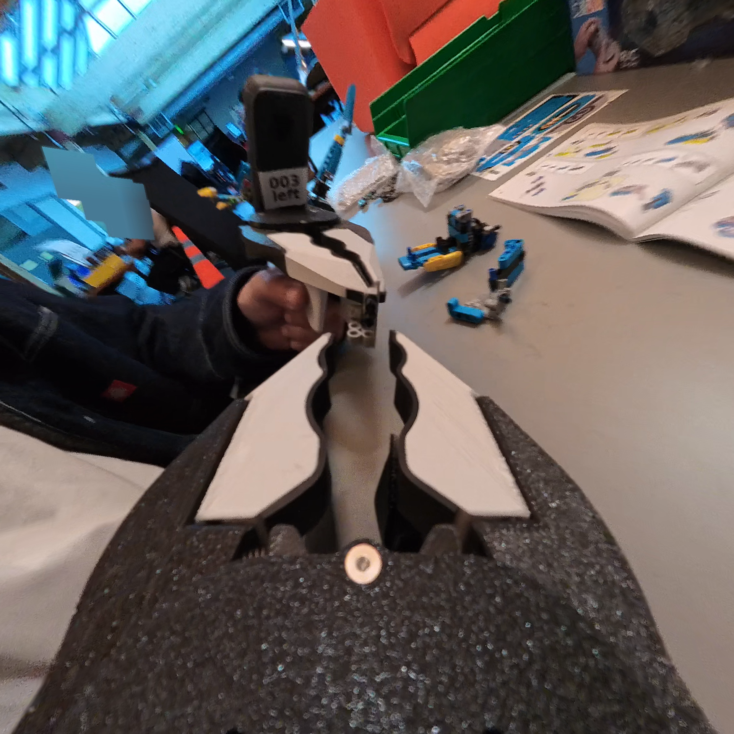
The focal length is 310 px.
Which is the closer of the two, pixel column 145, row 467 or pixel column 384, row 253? Pixel column 145, row 467
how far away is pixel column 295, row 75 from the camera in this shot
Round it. 150 inches
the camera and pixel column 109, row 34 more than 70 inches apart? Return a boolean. True
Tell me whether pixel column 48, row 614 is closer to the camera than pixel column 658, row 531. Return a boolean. False
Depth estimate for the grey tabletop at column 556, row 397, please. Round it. 7 inches
